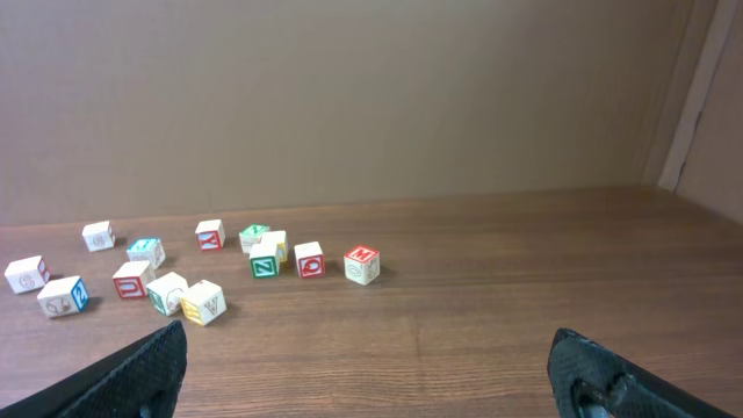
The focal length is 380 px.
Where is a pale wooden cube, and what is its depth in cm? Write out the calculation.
Position in the image: (27, 272)
Edges: (22, 259), (32, 289)
Apparent size = sqrt((32 - 22)^2 + (289 - 259)^2) = 32 px
Physical size: about 3.7 cm
Distance from the camera = focal length * physical size / apparent size = 380 * 3.7 / 32 = 43.9 cm
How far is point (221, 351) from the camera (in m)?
0.34
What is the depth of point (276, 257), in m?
0.45
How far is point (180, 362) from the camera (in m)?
0.09
